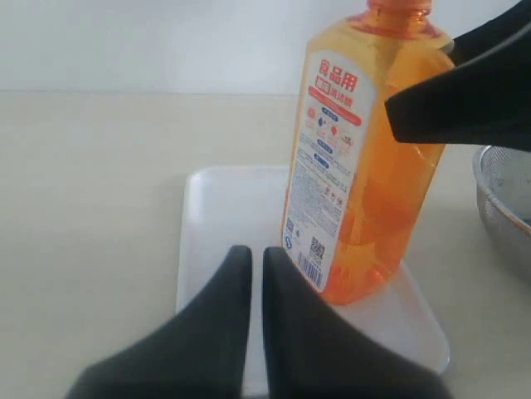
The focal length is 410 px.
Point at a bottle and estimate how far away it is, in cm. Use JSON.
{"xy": [358, 184], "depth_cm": 25.6}
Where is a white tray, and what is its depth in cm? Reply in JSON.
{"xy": [233, 203], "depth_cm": 45.1}
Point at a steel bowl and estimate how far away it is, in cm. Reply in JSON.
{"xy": [502, 169], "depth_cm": 44.5}
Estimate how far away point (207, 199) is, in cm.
45.4
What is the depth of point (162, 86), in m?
0.68
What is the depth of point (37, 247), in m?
0.38
